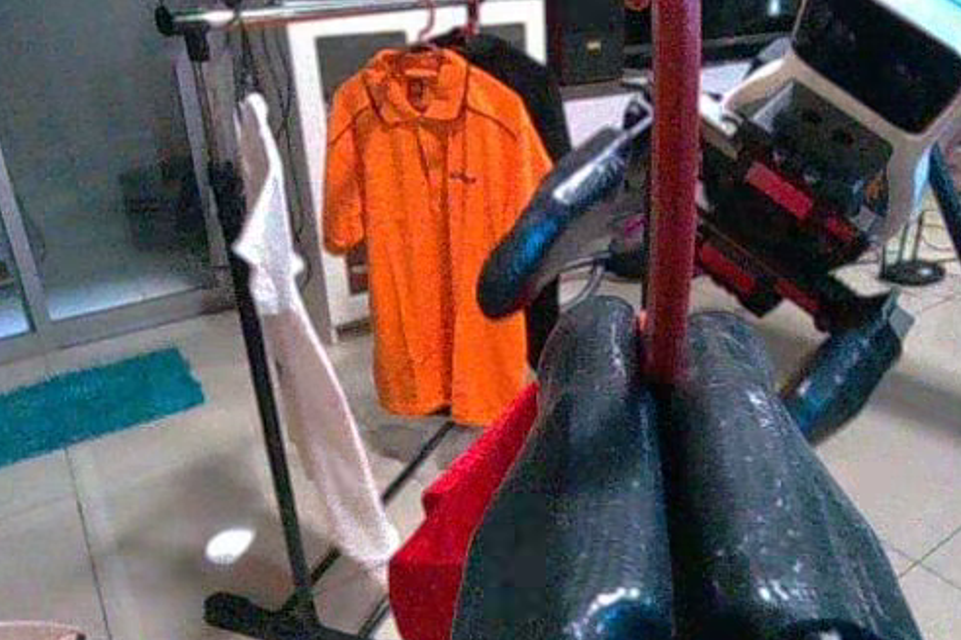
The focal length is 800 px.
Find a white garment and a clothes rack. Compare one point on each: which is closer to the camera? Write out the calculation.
White garment: at (323, 431), depth ≈ 99.1 cm
Clothes rack: at (292, 627), depth ≈ 110.4 cm
Compare the depths: 99.1 < 110.4
Answer: white garment
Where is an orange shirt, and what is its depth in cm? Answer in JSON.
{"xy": [431, 175], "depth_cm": 130.5}
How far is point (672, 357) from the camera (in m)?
0.081
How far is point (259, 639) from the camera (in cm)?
111.5
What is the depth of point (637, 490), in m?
0.064
